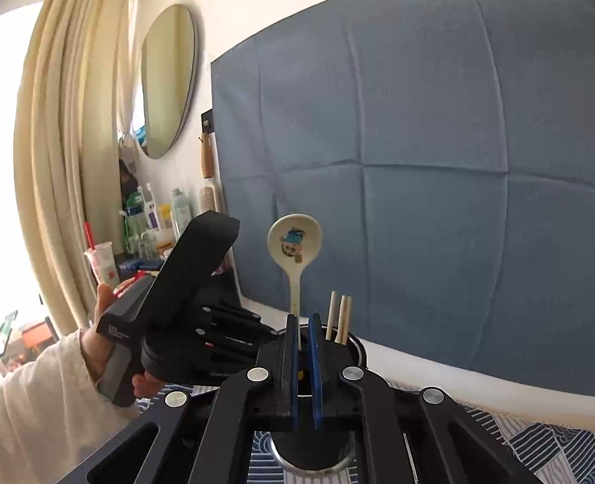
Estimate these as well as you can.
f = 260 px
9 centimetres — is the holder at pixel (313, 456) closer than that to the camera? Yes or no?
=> no
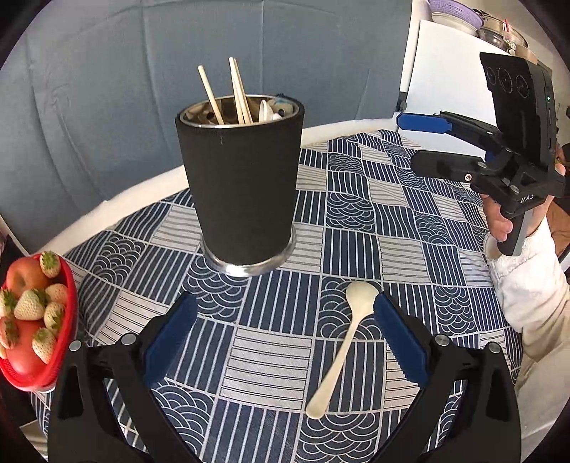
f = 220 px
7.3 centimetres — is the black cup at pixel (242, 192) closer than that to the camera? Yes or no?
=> no
